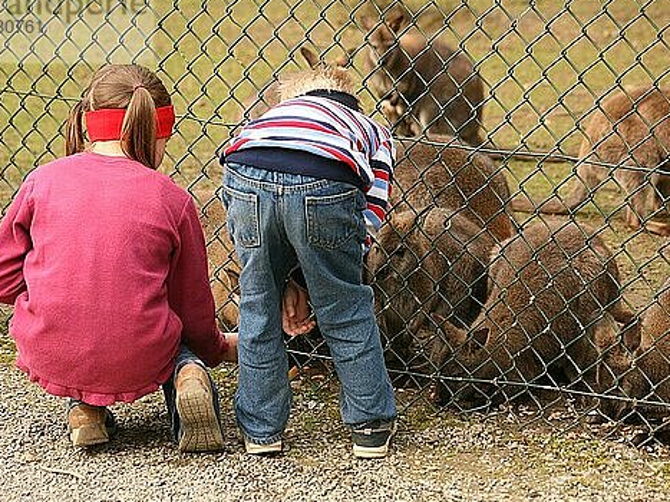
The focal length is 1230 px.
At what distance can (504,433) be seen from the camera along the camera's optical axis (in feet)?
14.4

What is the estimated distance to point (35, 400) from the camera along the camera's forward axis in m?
4.53

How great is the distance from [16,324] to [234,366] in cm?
111

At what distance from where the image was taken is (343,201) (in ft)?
12.5

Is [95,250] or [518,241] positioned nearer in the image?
[95,250]

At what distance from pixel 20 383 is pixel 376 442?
147 cm

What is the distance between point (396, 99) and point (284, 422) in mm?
5052

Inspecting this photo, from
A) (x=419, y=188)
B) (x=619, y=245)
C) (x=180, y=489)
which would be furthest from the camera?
(x=619, y=245)

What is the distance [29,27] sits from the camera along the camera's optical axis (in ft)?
43.7

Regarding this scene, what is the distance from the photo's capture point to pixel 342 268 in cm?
391

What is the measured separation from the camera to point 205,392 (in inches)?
155

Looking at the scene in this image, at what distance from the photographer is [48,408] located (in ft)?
14.6

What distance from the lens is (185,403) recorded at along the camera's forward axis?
154 inches

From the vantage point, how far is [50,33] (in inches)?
543

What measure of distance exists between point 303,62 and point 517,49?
2.34 m

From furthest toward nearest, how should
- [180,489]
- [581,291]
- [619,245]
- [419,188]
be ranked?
[619,245]
[419,188]
[581,291]
[180,489]

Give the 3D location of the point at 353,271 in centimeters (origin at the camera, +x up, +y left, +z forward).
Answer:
(-7, -6, 395)

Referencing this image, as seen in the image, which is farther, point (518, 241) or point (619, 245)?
point (619, 245)

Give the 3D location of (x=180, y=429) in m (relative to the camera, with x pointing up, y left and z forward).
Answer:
(-0.59, 0.51, 4.07)

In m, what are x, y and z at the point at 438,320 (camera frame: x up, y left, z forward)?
(-0.28, -0.41, 4.90)

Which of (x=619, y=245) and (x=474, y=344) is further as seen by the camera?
(x=619, y=245)

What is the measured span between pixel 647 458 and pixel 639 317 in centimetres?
75

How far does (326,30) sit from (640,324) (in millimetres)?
8974
